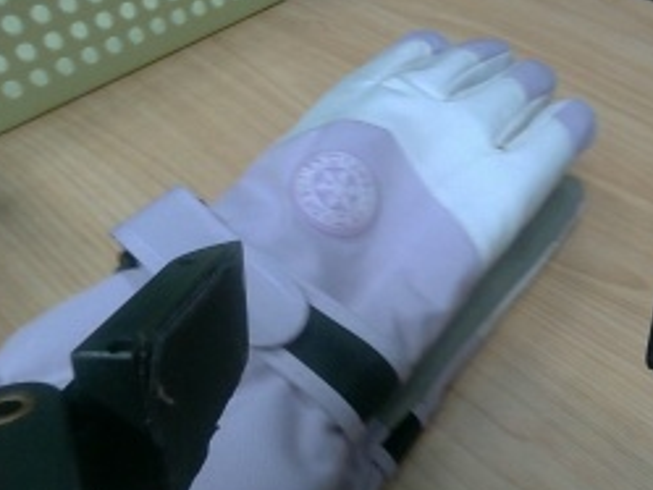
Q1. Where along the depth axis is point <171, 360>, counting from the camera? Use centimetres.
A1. The camera is 7.3 cm from point <171, 360>.

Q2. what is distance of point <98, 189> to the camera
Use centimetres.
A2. Roughly 30.2 cm.

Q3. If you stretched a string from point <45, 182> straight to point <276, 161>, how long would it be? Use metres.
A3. My estimate is 0.163 m.

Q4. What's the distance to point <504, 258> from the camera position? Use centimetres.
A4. About 22.0 cm from the camera.

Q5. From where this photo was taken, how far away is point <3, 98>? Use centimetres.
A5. The camera is 32.3 cm from point <3, 98>.

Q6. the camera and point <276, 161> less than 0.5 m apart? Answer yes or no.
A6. Yes

